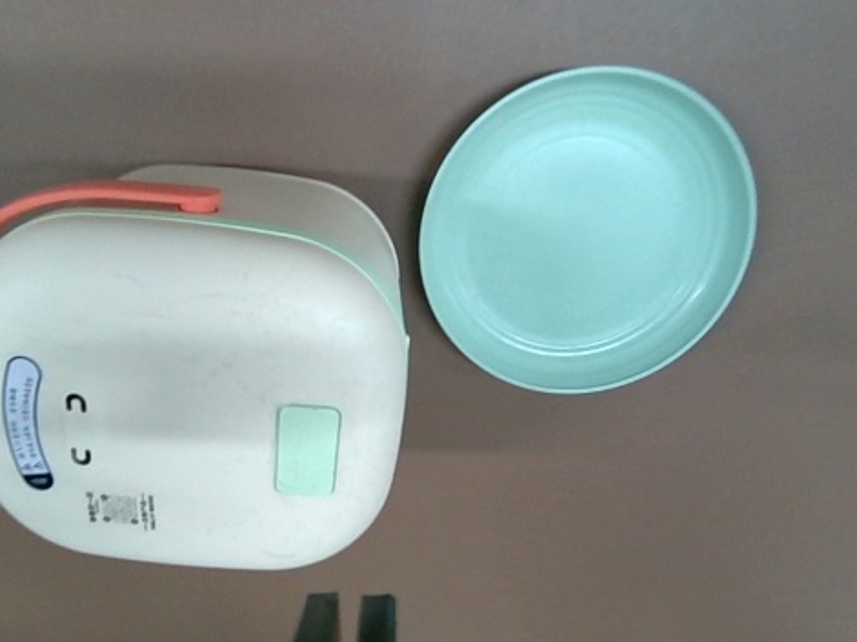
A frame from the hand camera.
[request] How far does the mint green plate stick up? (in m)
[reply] It stands 0.019 meters high.
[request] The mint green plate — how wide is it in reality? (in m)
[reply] roughly 0.198 meters
